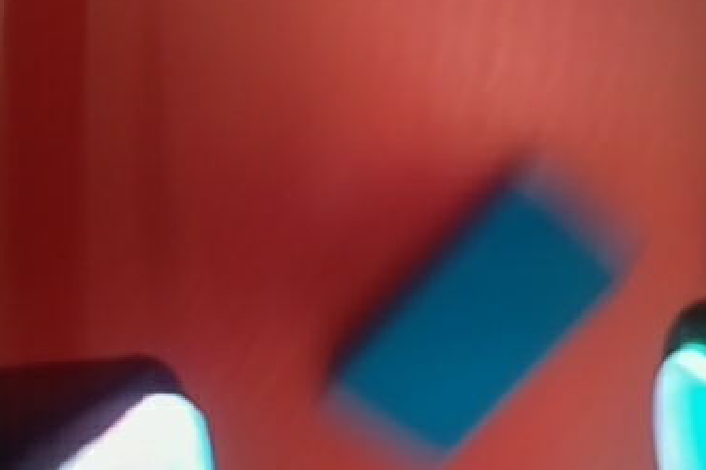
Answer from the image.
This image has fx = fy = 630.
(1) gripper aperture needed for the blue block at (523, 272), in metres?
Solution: About 0.03 m.
